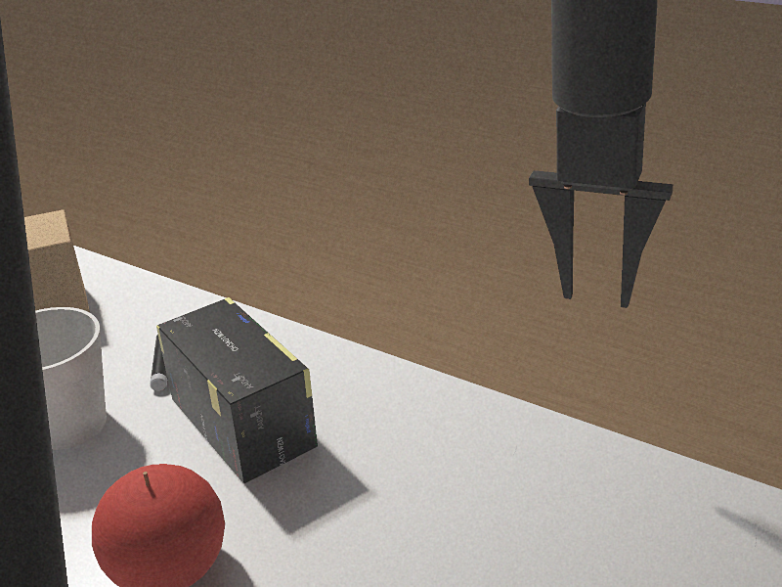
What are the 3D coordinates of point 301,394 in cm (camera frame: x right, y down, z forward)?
(-6.4, 7.2, 62.9)

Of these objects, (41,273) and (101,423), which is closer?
(101,423)

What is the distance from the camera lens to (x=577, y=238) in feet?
8.156

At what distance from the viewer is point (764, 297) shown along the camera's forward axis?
2197mm

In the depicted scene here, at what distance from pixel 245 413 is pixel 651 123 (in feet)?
9.364

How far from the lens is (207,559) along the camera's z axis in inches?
21.01

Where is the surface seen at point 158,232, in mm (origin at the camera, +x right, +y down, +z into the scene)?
(-688, -181, 2608)

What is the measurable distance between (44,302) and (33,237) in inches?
2.33

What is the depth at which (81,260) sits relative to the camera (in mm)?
916

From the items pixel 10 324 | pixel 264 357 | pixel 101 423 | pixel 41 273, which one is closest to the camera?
pixel 10 324

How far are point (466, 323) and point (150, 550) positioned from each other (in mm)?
1673

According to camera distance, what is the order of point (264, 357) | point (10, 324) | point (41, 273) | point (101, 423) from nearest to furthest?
point (10, 324) → point (264, 357) → point (101, 423) → point (41, 273)

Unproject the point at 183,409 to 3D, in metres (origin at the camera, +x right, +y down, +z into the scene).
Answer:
(-0.165, 0.092, 0.698)

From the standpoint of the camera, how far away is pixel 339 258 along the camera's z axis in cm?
243.8

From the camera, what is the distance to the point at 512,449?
0.653 meters

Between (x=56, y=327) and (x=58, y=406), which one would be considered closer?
(x=58, y=406)

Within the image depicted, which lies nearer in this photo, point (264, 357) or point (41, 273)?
point (264, 357)

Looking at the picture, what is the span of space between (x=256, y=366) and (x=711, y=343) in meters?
1.648

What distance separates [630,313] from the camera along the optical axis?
7.087 feet

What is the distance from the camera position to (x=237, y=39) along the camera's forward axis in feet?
13.927

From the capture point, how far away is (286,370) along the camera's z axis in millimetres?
622

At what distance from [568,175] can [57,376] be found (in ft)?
1.248

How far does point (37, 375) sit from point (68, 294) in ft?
1.847
